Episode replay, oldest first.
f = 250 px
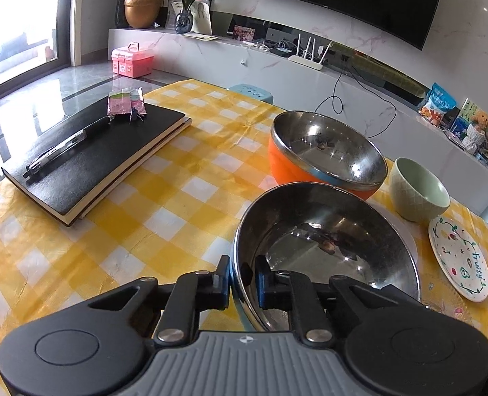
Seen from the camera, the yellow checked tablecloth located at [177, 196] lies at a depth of 0.23 m.
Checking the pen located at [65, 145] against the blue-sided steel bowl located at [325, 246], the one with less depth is the blue-sided steel bowl.
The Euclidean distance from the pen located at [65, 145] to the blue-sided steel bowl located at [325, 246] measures 0.26 m.
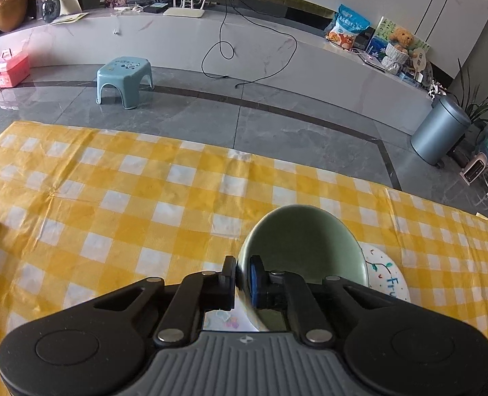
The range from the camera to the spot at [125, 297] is 0.08 m.
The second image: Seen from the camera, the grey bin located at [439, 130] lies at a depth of 1.04 m.
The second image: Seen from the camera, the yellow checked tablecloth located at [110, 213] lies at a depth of 0.23 m.
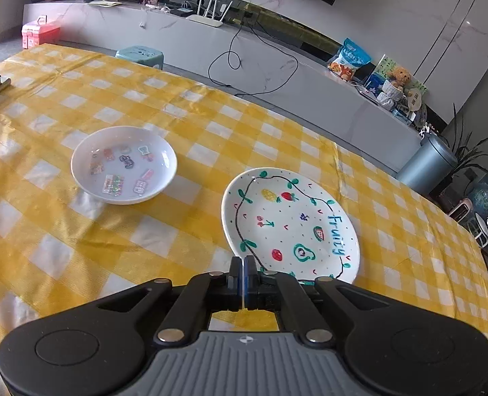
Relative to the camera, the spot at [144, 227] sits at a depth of 0.18 m.
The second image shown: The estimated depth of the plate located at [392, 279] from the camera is 0.24 m.
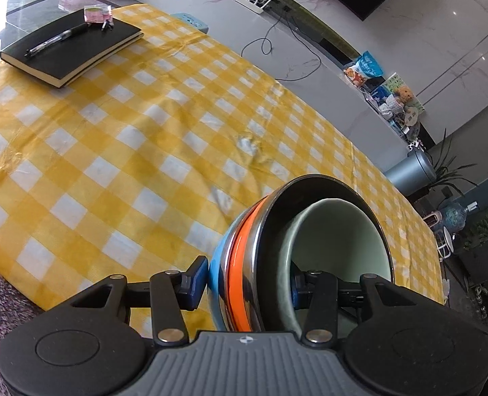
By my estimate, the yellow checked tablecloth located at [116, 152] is 0.23 m from the camera.
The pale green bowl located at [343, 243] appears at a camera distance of 0.16 m.
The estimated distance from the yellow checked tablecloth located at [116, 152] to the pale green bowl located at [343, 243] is 0.22 m.
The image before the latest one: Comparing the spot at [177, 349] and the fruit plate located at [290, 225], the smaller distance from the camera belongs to the spot at [177, 349].
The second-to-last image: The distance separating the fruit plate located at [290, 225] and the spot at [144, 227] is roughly 0.13 m.
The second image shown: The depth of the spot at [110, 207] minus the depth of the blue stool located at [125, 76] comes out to -0.56 m.
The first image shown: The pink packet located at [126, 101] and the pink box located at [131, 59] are 1.37 m apart.
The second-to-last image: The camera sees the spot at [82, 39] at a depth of 1.12 m.
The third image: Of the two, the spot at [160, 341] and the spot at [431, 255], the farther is the spot at [431, 255].
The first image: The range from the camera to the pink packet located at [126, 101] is 0.29 m.
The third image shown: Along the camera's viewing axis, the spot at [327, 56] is 1.28 m out.
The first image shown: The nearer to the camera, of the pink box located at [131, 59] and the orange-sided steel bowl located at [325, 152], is the orange-sided steel bowl.
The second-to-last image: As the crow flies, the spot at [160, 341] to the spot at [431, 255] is 0.39 m.
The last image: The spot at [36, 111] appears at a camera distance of 0.20 m.
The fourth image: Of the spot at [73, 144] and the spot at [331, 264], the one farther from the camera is the spot at [73, 144].
